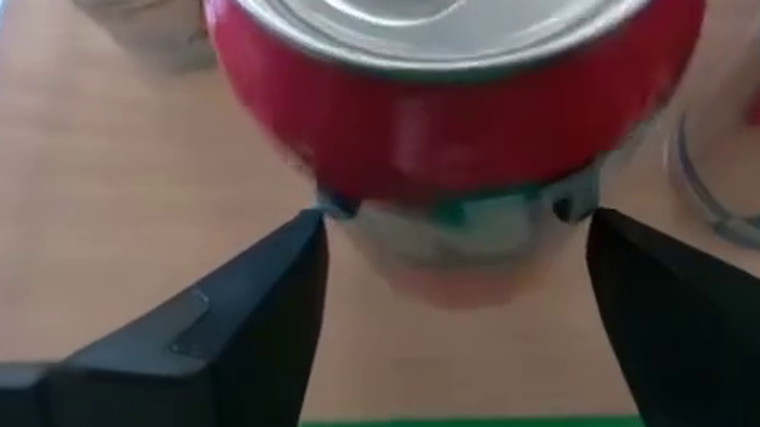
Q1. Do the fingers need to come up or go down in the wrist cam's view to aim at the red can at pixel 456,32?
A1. Up.

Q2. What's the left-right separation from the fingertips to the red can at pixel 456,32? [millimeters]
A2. 7 millimeters left.

